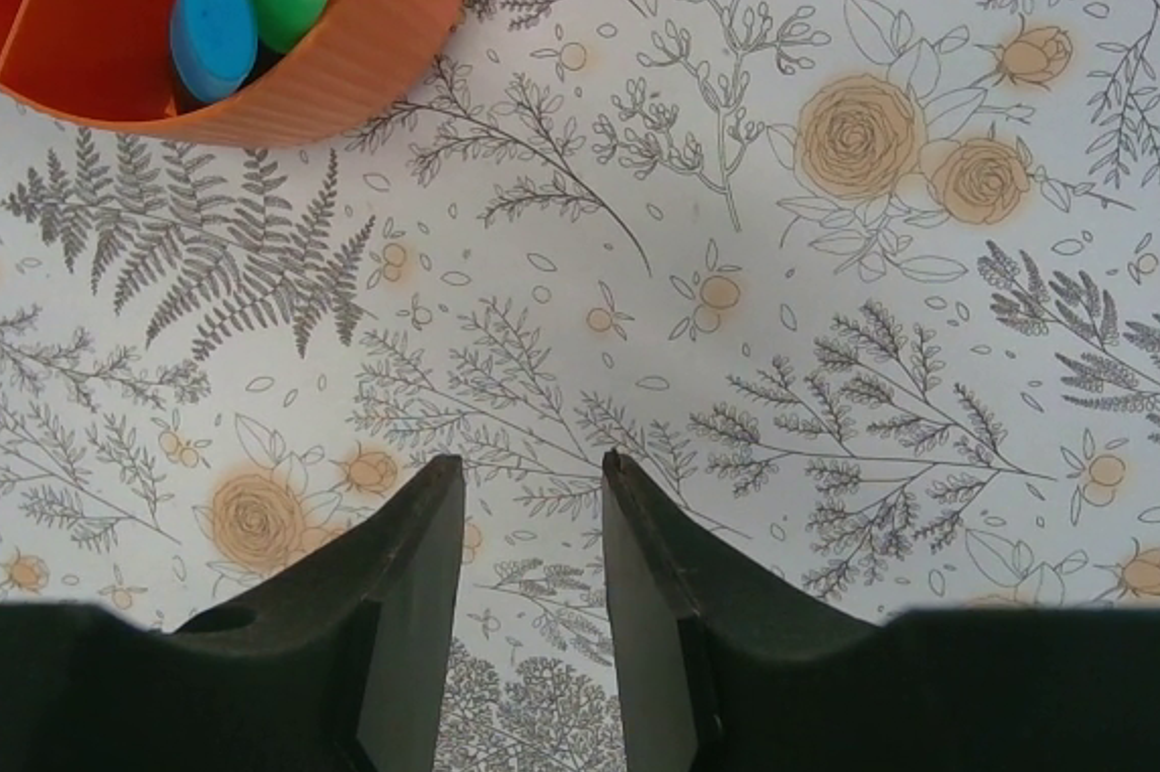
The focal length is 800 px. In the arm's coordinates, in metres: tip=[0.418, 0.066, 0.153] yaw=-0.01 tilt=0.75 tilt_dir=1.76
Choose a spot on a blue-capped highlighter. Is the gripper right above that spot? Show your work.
Blue-capped highlighter: at (215, 25)
Spot straight below the gripper: (605, 369)
Error right in the image ≈ -0.072 m
Error up in the image ≈ 0.088 m
Image right, in the arm's axes = (cos(yaw), sin(yaw)) = (cos(-0.01), sin(-0.01)) = (1.000, -0.010)
Image up, in the arm's axes = (-sin(yaw), cos(yaw)) = (0.010, 1.000)
Move = error right × image right + error up × image up = -0.072 × (1.000, -0.010) + 0.088 × (0.010, 1.000) = (-0.071, 0.089) m
Goal = tip + move = (0.418, 0.066) + (-0.071, 0.089) = (0.347, 0.155) m
Distance to move = √((-0.071)² + 0.089²) = 0.114 m
Lined up (within 0.02 m)? 0.114 ≥ 0.02, so no
